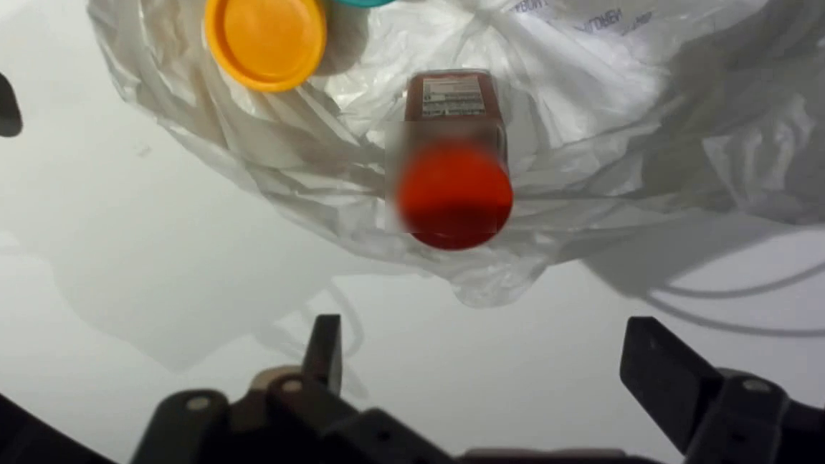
(1) Is the red-capped spice bottle at (454, 192) small enough across to fit a 5 cm opening?
Solution: yes
(2) Can you see whether the red-capped spice bottle at (454, 192) or the white plastic bag at (671, 108) is farther from the camera?
Solution: white plastic bag
